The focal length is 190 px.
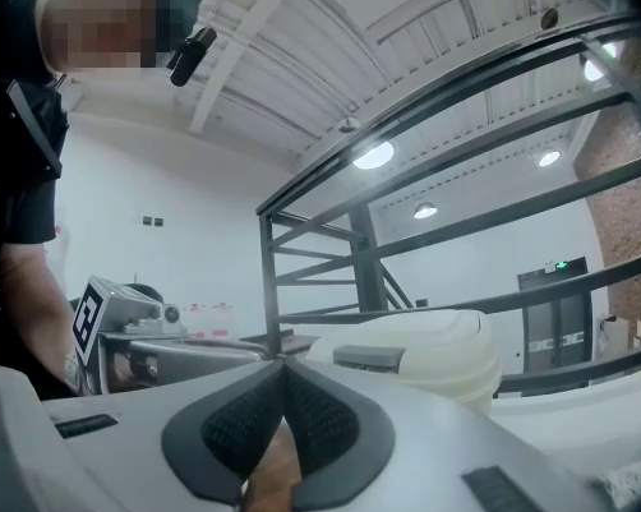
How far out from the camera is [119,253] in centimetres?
141.1

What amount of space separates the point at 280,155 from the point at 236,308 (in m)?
3.027

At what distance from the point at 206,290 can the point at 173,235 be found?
795mm

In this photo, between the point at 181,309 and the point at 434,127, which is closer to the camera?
the point at 181,309

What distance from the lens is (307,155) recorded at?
3.671 metres

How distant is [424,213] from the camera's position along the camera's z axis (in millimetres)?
4647

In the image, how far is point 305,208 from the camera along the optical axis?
3.648 meters

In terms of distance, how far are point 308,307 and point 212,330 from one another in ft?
4.935

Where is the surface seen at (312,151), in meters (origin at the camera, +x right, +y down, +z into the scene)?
(-0.117, -2.085, 3.593)

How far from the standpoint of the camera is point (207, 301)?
6.572ft

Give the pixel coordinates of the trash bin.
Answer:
(432, 350)

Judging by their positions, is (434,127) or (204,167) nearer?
(204,167)

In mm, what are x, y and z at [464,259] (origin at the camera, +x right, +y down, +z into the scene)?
(3147, 70, 3853)

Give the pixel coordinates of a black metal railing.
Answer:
(452, 127)

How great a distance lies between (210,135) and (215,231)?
5.638 feet

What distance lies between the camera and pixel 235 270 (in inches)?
93.51

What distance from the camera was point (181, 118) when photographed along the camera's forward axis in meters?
2.205

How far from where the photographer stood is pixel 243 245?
254.0cm
